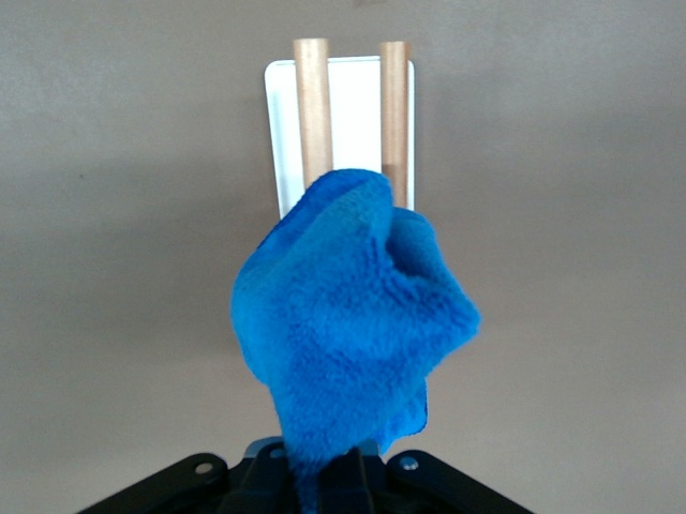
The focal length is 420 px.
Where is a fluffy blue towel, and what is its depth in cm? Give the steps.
Position in the image: (348, 304)
Opposite edges: (264, 382), (440, 252)
Span in the image = sqrt((440 - 264)^2 + (382 - 252)^2) = 219 px
True span: about 7.1 cm
Distance from the camera = focal length * true span / span in the image = 420 * 7.1 / 219 = 13.6 cm
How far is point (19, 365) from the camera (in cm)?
36.9
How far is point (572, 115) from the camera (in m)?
0.323
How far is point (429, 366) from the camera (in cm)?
12.4
